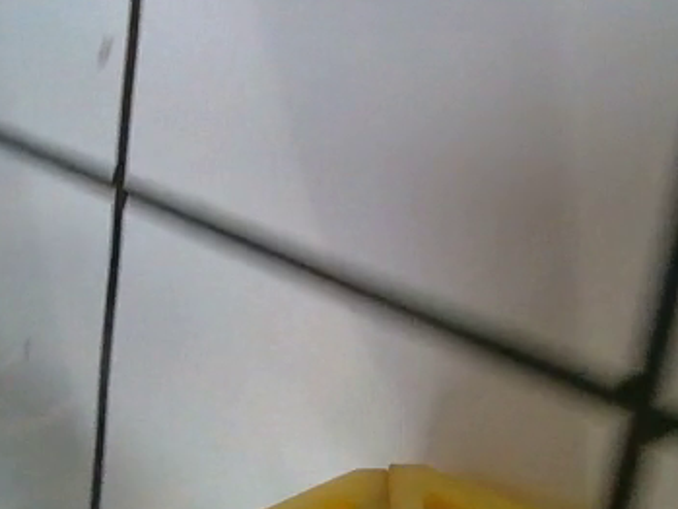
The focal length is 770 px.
(1) Judging by depth only, is the point at (356, 245) nearer to the viewer than the point at (560, 136)?
Solution: No.
(2) Is the point at (564, 115) farther from the camera than the point at (375, 385)?
Solution: No.
(3) From this vantage point, how far off is the point at (502, 298)? A rough figure will do. Answer in a sentence.
Solution: The point at (502, 298) sits about 89 millimetres away.
(4) Okay, the point at (206, 498) versus the point at (533, 127): which one's closer to the camera? Answer in a sentence.
Solution: It looks like the point at (533, 127) is nearer.
(5) Now find how far the point at (206, 498) is from the point at (533, 127). A rough figure will do. Tell me briefly.
Solution: About 86 millimetres apart.
(6) Find the real distance, not the image one, between the point at (564, 115) and the point at (560, 136). A rough figure will do. Tell me briefly.
Solution: approx 2 millimetres
(7) Let me check the distance from the point at (375, 385) to the point at (502, 298). A rough figure will do. Tell me briefly.
Solution: Looks like 24 millimetres.
